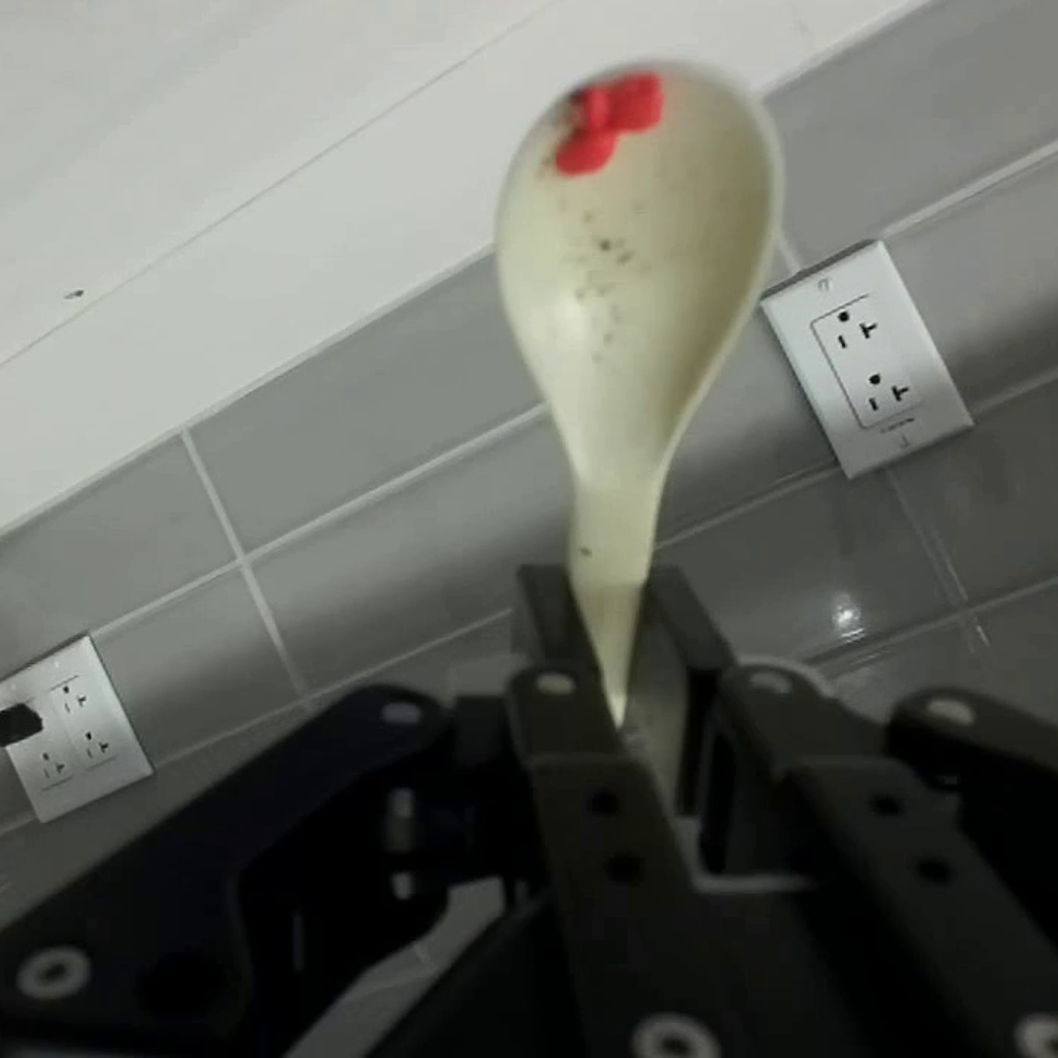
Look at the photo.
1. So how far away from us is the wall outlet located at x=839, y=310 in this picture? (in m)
0.584 m
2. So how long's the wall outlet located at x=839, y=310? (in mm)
111 mm
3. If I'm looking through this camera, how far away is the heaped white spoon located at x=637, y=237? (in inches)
5.6 in
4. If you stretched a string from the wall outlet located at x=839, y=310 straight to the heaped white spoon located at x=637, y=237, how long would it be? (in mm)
495 mm
